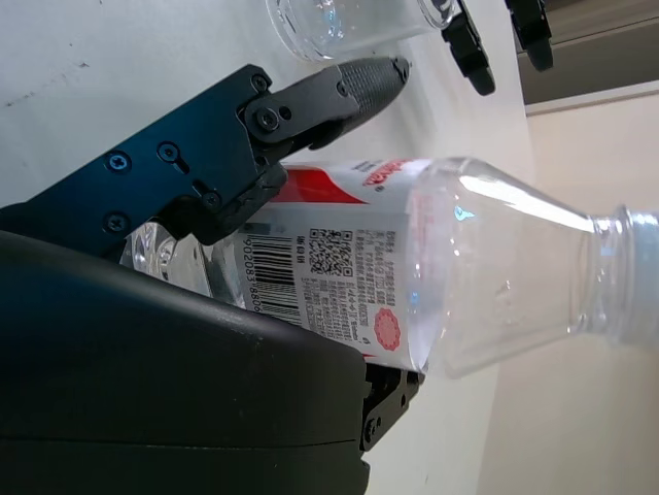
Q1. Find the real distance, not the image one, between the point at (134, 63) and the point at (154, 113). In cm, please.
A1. ~2.0 centimeters.

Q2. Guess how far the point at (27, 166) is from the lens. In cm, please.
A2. ~13.2 centimeters.

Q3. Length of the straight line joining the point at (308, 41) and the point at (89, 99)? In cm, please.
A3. ~13.3 centimeters.

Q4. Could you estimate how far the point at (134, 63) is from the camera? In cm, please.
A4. ~16.2 centimeters.

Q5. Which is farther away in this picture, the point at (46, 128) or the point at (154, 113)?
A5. The point at (154, 113).

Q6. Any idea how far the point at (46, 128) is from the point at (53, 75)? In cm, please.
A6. ~1.9 centimeters.

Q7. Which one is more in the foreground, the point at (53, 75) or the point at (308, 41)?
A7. The point at (53, 75).

